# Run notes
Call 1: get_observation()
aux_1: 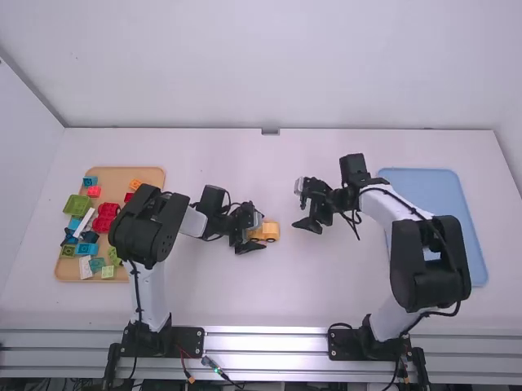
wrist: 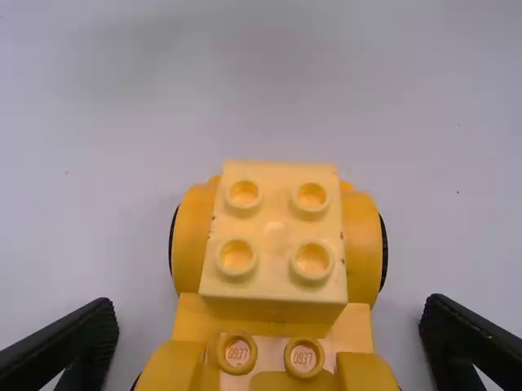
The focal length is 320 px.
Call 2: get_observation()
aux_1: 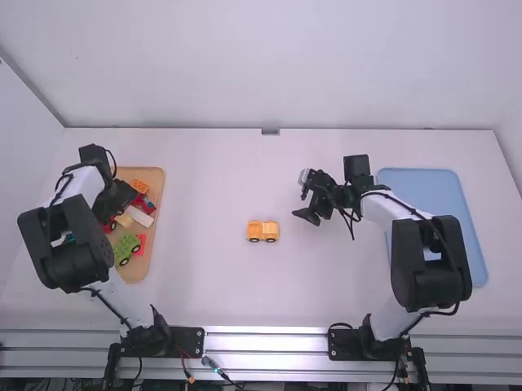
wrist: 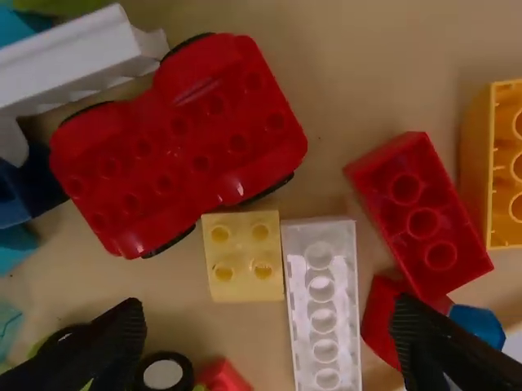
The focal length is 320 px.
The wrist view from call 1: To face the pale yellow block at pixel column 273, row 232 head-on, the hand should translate 0.1 cm right and 3.2 cm up.
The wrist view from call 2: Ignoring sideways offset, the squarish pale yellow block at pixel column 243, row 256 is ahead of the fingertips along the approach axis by 3.9 cm.
